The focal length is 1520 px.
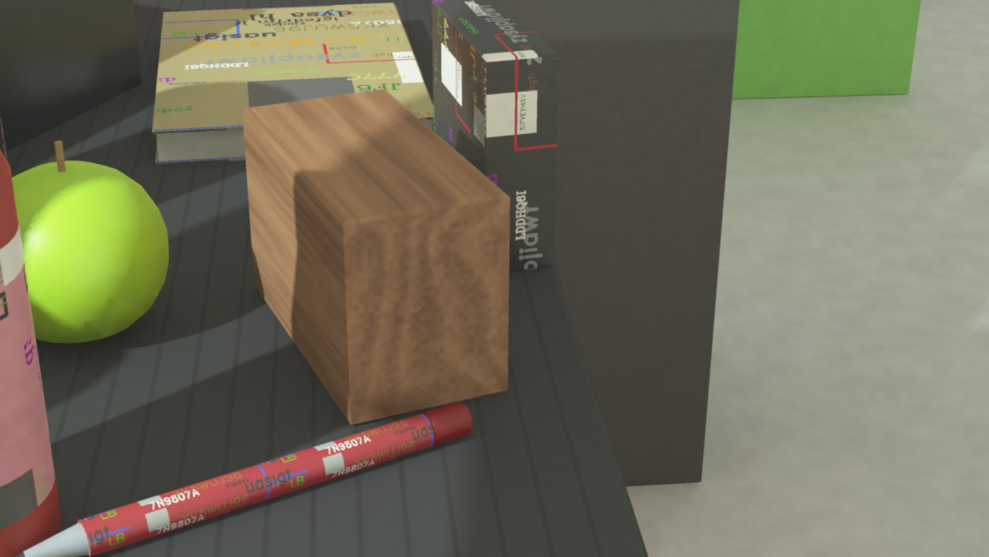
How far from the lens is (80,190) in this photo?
0.49 m

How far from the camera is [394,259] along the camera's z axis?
0.45 metres

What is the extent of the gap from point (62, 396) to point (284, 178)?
0.10 m

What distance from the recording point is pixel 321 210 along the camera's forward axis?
45.9 cm

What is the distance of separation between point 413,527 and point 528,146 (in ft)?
0.57

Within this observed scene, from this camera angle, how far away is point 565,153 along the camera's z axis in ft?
6.05

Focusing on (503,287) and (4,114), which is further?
(4,114)

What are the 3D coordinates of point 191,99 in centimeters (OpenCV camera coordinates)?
(-13.8, -8.2, 69.6)

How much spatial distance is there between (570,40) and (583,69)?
3.9 centimetres

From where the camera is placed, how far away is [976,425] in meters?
2.22

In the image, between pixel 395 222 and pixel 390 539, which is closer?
pixel 390 539

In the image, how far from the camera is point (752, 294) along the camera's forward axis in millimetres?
2598

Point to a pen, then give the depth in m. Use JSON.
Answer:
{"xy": [255, 484], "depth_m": 0.430}

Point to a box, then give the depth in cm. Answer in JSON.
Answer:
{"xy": [501, 113], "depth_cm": 54.2}

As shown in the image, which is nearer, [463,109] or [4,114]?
[463,109]

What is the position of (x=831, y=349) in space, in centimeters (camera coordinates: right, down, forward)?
(53.7, 11.3, 242.6)

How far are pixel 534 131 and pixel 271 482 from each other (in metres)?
0.18

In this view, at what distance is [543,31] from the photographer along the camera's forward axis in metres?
1.77

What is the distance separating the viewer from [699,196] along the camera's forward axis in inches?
74.37
